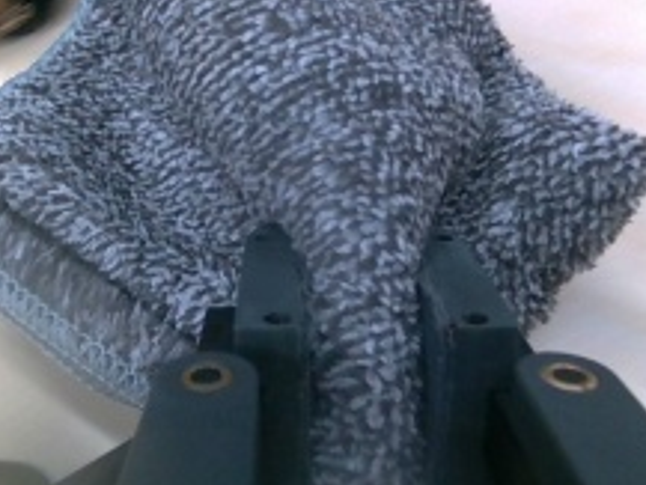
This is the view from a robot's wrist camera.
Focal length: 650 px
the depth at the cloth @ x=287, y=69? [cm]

Maybe 9.7cm.

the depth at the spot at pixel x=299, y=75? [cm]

Maybe 9.6cm.

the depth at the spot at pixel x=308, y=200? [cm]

Maybe 9.2cm.

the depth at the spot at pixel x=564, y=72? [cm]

Maybe 16.4cm.

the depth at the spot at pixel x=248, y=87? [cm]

Maybe 9.9cm.

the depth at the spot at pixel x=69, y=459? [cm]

Maybe 12.6cm.

